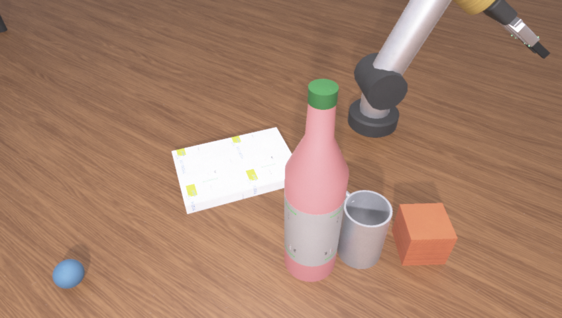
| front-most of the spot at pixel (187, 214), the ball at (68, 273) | the ball at (68, 273) |
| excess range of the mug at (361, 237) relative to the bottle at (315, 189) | 9.3 cm |
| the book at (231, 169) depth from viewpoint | 71.1 cm |
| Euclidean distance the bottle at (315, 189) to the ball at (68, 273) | 36.1 cm |
